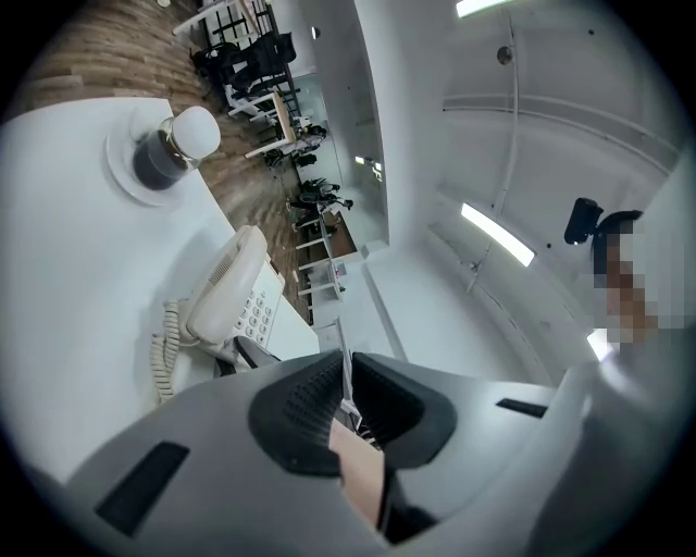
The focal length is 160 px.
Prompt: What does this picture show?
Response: A fisheye view past a gripper shows a corded telephone and a lidded jar of dark contents on a white table in an office-like room.

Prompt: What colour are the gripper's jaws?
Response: Black or dark grey

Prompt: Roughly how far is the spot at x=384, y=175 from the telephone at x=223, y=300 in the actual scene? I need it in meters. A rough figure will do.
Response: 3.1 meters

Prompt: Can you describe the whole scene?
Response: A gripper with dark jaws reaches over a white table holding a corded push-button telephone and a lidded jar on a saucer. Behind it is a room with a wood-look floor, desks and dark chairs. Bright light strips hang from the ceiling, and part of the right side of the image is pixelated.

